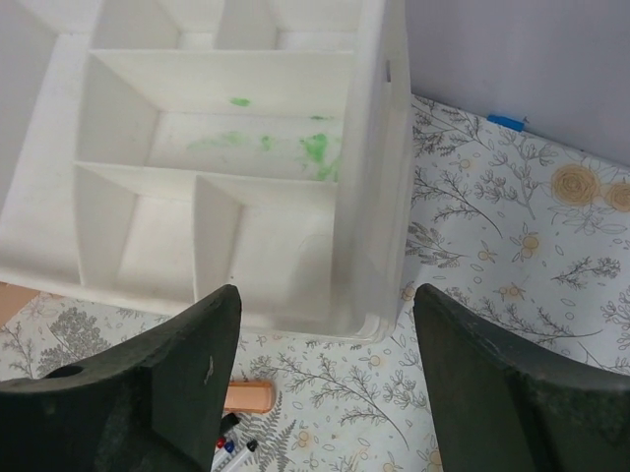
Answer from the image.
Prompt: How far into the scene is pixel (x=447, y=260), counting from the camera, in centimetres? Just the number.
Response: 38.5

Prompt: What's the camera depth reading for pixel (x=477, y=313), in centimetres? Just the number.
Response: 36.8

Prompt: What distance is pixel (x=214, y=322) from the camera at, in centimetres? Just the number.
Response: 11.5

Prompt: What is the true 3D distance from pixel (x=447, y=260) to pixel (x=477, y=313), in centimetres? Just the number.
Response: 5.4

Prompt: What distance separates pixel (x=40, y=152) from the camera, in centimetres? Just the number.
Response: 25.4

